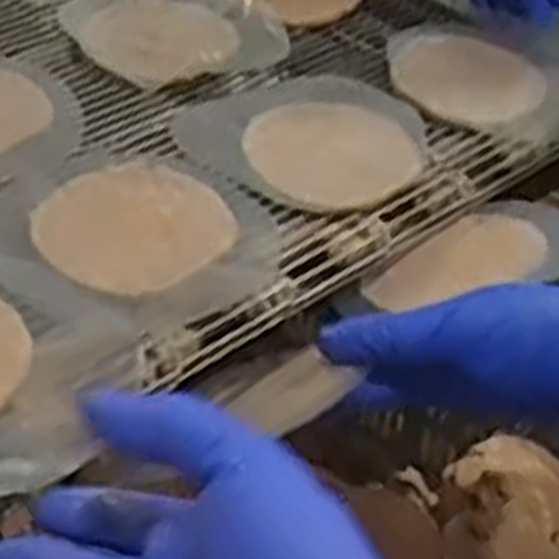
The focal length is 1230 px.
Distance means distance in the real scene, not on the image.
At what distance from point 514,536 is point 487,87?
25.9 cm

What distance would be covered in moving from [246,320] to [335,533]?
21.9 cm

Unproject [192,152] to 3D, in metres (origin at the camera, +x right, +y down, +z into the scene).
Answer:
(-0.040, -0.059, 0.571)

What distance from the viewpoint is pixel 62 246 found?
50.9 centimetres

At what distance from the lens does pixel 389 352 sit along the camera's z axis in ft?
1.628

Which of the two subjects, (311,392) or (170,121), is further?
(170,121)

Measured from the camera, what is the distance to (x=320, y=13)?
0.714 m

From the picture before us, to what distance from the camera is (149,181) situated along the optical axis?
0.552 meters

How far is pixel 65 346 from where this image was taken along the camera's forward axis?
46.4 cm

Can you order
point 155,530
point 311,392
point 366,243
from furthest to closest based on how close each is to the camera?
point 366,243, point 311,392, point 155,530

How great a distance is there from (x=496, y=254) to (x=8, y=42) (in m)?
0.274

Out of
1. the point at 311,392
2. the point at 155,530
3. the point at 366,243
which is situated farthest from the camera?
the point at 366,243

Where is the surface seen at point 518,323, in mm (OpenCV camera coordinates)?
(94, 17, 484)

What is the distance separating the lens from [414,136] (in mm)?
606

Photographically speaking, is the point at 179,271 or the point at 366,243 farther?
the point at 366,243

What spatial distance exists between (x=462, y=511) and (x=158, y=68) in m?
0.306

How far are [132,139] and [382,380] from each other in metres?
0.172

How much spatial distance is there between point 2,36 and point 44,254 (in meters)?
0.190

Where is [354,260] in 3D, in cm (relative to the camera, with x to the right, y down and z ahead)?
(3.4, -0.9, 55.8)

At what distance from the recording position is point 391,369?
1.644ft

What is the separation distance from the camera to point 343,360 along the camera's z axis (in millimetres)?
504

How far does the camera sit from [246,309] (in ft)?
1.694

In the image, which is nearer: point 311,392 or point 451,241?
point 311,392
